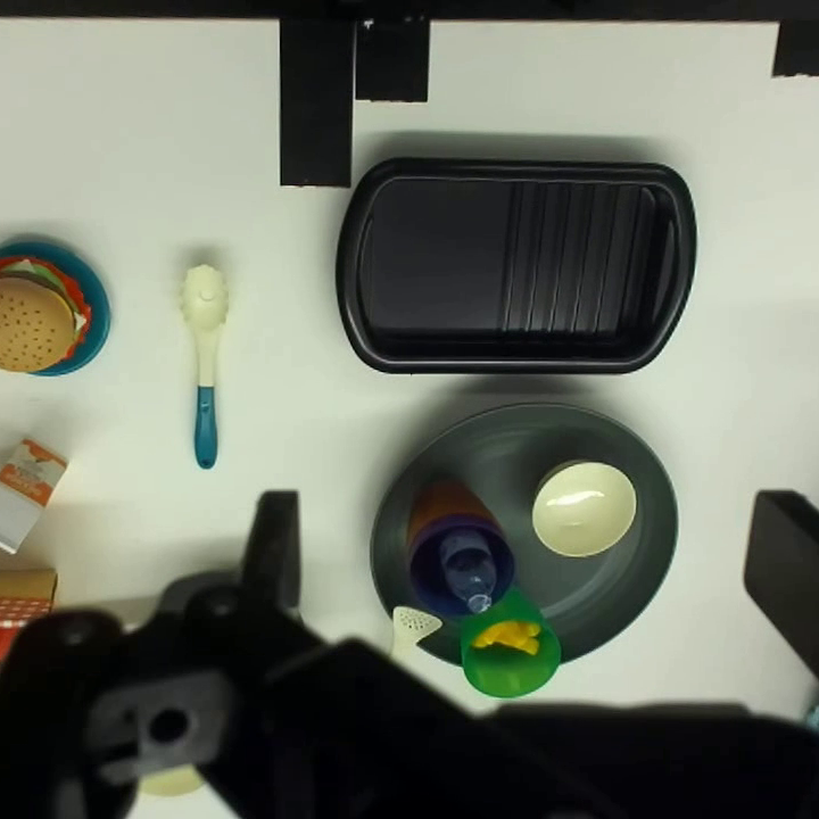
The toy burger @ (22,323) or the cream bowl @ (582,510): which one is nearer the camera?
The toy burger.
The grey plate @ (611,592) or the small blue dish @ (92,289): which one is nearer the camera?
The small blue dish.
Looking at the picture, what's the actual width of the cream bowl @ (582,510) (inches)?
Around 3.3 inches.
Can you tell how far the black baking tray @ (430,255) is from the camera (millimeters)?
Around 607 millimeters.
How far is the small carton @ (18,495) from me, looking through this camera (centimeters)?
Around 58.0 centimeters.
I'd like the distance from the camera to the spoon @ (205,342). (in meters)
Around 0.616 meters.
